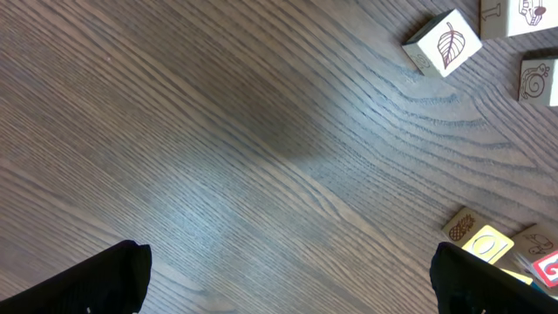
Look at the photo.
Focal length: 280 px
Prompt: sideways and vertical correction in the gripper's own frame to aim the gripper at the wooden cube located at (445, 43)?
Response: Right 10.5 cm and up 5.9 cm.

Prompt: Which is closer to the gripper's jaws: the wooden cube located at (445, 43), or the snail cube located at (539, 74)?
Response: The wooden cube.

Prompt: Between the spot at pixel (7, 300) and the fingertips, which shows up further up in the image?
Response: The fingertips.

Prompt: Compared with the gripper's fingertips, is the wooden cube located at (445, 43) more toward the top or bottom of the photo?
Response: Top.

